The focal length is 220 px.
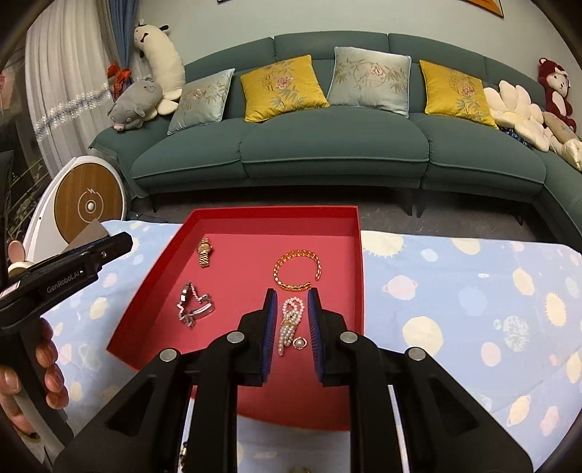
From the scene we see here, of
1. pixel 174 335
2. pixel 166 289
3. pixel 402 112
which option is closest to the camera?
pixel 174 335

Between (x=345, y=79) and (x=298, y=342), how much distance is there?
1.155m

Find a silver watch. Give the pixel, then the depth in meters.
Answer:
[193, 306], 0.245 meters

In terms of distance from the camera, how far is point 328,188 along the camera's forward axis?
3.719 ft

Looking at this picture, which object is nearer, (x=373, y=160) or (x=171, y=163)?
(x=373, y=160)

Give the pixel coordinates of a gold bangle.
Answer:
(297, 271)

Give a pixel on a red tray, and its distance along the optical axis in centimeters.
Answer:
(273, 211), 29.6 centimeters

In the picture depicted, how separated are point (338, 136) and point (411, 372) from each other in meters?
0.778

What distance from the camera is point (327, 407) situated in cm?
14.7

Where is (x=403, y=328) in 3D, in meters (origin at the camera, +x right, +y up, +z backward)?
(0.113, -0.093, -0.191)

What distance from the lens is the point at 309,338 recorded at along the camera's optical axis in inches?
7.97

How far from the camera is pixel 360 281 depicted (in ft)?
0.628

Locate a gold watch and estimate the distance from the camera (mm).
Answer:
(204, 251), 297 mm

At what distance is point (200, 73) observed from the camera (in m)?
1.193

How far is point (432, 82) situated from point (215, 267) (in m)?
1.266

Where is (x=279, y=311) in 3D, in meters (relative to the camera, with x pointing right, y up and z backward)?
(-0.012, -0.082, -0.231)

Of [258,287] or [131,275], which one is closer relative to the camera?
[258,287]

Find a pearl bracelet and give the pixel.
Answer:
[291, 324]

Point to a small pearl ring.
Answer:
[299,342]

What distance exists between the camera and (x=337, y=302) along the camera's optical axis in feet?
0.749

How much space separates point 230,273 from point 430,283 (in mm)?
249

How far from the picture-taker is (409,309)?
0.675 feet

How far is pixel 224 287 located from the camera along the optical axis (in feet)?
0.866
